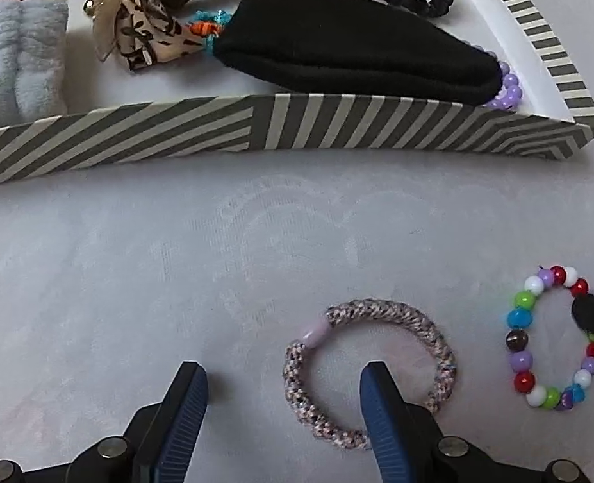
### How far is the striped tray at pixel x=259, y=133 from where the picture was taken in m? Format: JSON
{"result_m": 0.14}

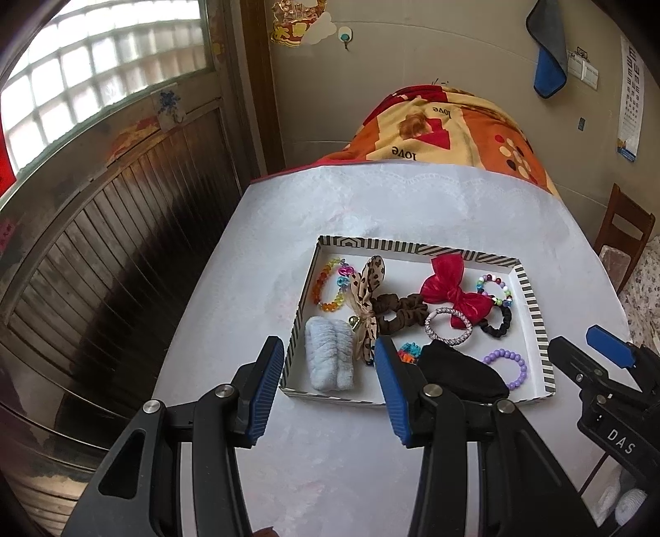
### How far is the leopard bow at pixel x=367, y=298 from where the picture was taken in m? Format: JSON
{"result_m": 0.30}

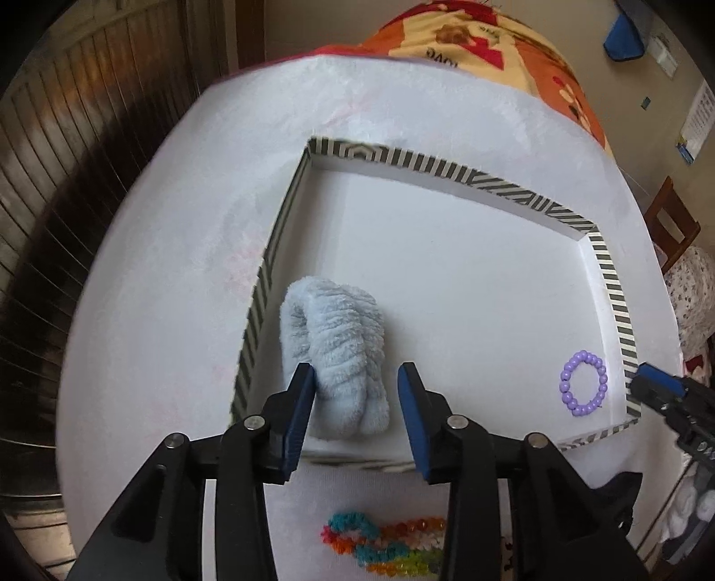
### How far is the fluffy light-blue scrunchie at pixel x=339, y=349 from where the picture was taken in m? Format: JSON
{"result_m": 0.12}

